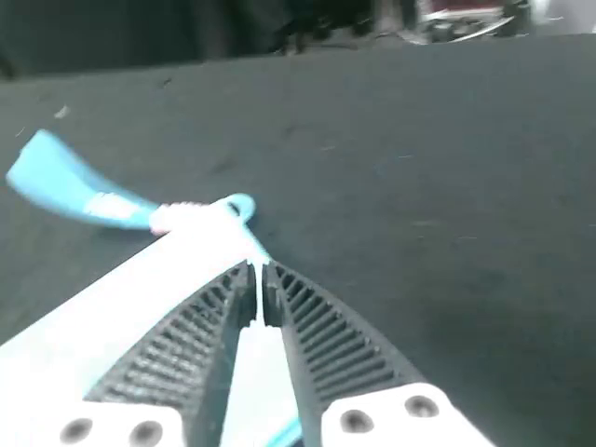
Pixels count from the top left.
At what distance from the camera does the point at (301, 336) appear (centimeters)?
10.2

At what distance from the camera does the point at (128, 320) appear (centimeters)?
24.7

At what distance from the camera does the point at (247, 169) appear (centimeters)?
30.0

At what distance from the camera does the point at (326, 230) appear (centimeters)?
25.9

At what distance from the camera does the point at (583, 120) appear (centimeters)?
26.8

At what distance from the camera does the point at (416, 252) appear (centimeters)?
24.0

